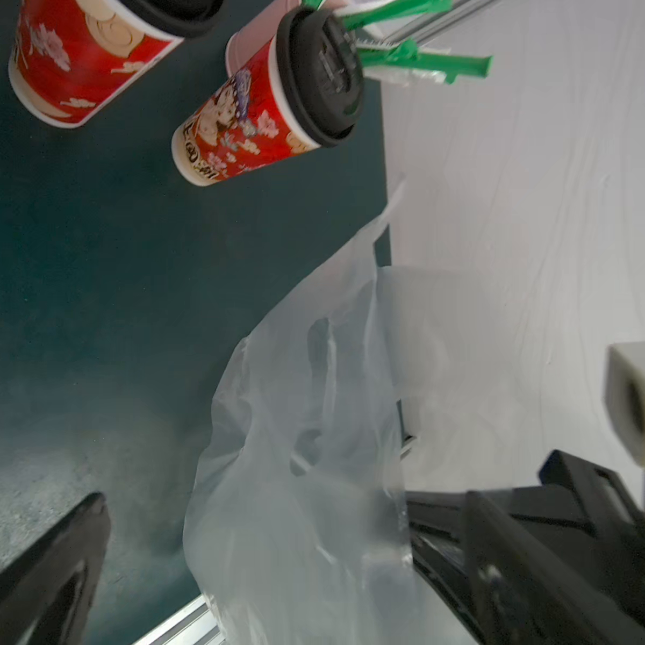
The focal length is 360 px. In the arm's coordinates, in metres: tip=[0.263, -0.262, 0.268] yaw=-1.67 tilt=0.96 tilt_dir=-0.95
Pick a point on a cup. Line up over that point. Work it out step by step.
Cup: pixel (286, 108)
Where the gripper would land: (32, 411)
Offset right in the picture ≈ 0.095 m
Offset up in the picture ≈ 0.193 m
Picture right, in the arm's axes = (cos(yaw), sin(yaw)) = (cos(-1.67), sin(-1.67)) = (-0.099, -0.995)
Picture up, in the arm's axes = (-sin(yaw), cos(yaw)) = (0.995, -0.099)
Move = offset right × picture right + offset up × picture up = 0.095 × (-0.099, -0.995) + 0.193 × (0.995, -0.099) = (0.183, -0.114) m
New position = tip + move = (0.263, -0.262) + (0.183, -0.114) = (0.446, -0.376) m
Distance to move = √(0.183² + (-0.114)²) = 0.216 m
Lined up before the move (within 0.02 m)? 0.216 ≥ 0.02, so no
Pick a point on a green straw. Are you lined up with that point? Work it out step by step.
Green straw: pixel (404, 55)
Where the gripper would land: (32, 411)
Offset right in the picture ≈ 0.196 m
Offset up in the picture ≈ 0.268 m
Picture right, in the arm's axes = (cos(yaw), sin(yaw)) = (cos(-1.67), sin(-1.67)) = (-0.099, -0.995)
Picture up, in the arm's axes = (-sin(yaw), cos(yaw)) = (0.995, -0.099)
Move = offset right × picture right + offset up × picture up = 0.196 × (-0.099, -0.995) + 0.268 × (0.995, -0.099) = (0.247, -0.222) m
New position = tip + move = (0.263, -0.262) + (0.247, -0.222) = (0.510, -0.484) m
Distance to move = √(0.247² + (-0.222)²) = 0.332 m
Lined up (within 0.02 m)? 0.332 ≥ 0.02, so no
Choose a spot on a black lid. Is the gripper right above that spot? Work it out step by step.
Black lid: pixel (318, 61)
Where the gripper would land: (32, 411)
Offset right in the picture ≈ 0.101 m
Offset up in the picture ≈ 0.216 m
Picture right, in the arm's axes = (cos(yaw), sin(yaw)) = (cos(-1.67), sin(-1.67)) = (-0.099, -0.995)
Picture up, in the arm's axes = (-sin(yaw), cos(yaw)) = (0.995, -0.099)
Move = offset right × picture right + offset up × picture up = 0.101 × (-0.099, -0.995) + 0.216 × (0.995, -0.099) = (0.205, -0.122) m
New position = tip + move = (0.263, -0.262) + (0.205, -0.122) = (0.468, -0.384) m
Distance to move = √(0.205² + (-0.122)²) = 0.239 m
Lined up (within 0.02 m)? 0.239 ≥ 0.02, so no
